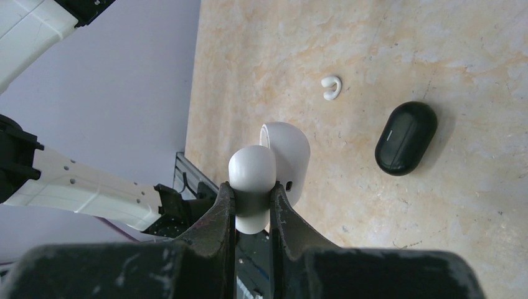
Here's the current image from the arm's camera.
From one end to the other, the black oval case is roughly 2.6 inches.
When the small white earbud at (329, 81) and the black oval case are compared by distance to the camera, the closer is the black oval case.
